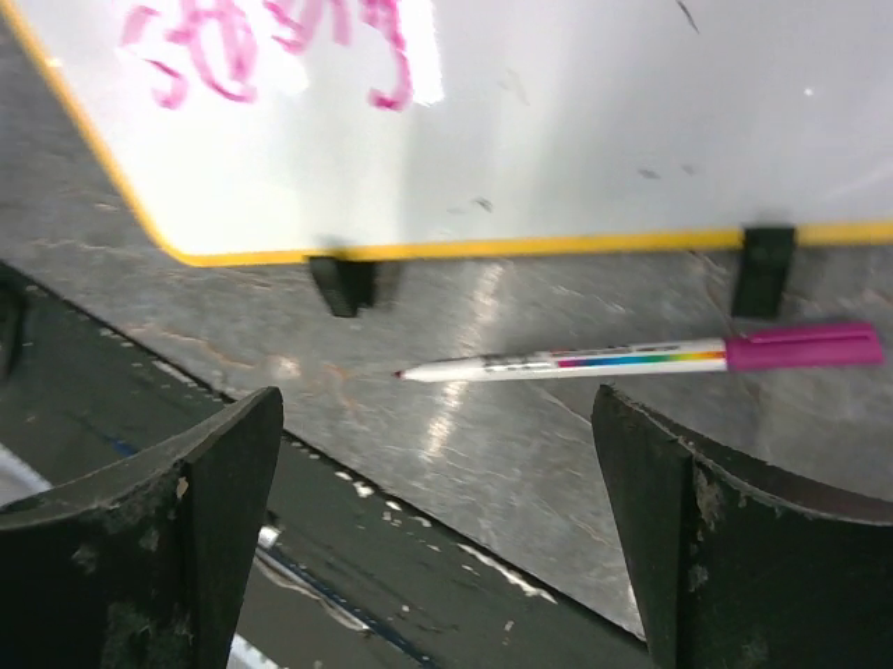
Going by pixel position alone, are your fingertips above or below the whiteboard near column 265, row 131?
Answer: below
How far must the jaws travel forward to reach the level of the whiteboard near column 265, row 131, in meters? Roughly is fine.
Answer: 0.10
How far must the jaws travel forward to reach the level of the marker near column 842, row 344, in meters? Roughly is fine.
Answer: 0.02
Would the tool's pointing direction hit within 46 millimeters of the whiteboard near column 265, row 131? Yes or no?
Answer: no
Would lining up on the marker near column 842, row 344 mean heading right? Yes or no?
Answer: yes
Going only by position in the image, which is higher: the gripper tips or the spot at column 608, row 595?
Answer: the gripper tips
